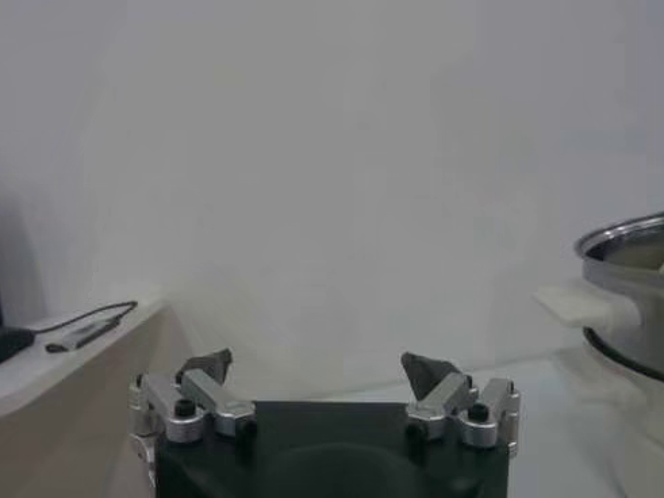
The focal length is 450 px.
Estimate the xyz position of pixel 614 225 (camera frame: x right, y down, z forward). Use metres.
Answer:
(0.273, -0.023, 0.447)

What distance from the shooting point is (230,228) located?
2.186 ft

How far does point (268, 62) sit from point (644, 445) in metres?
0.595

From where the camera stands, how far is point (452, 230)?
65.5 centimetres

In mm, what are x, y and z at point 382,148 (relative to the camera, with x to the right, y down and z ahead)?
(70, -143, 641)

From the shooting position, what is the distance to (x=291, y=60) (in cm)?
62.7

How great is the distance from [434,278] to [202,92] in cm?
43.6

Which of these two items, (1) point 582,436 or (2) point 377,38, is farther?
(2) point 377,38

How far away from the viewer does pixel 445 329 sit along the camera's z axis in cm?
67.7

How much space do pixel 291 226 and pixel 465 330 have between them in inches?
11.92

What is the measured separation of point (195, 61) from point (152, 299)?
359mm

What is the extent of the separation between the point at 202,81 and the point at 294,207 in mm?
226

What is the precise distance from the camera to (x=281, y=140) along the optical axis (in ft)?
2.113

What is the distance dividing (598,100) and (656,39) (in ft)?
0.324

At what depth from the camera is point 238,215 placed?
66.3cm

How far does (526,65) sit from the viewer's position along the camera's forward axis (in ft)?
2.025

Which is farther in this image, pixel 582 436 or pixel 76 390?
pixel 76 390

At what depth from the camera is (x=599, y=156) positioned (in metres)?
0.632

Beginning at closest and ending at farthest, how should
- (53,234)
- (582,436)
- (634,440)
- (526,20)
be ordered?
(634,440) < (582,436) < (526,20) < (53,234)

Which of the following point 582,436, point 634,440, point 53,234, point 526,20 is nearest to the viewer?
point 634,440

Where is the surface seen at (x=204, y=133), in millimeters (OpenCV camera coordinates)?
(-189, -171, 647)

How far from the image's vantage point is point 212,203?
2.171ft
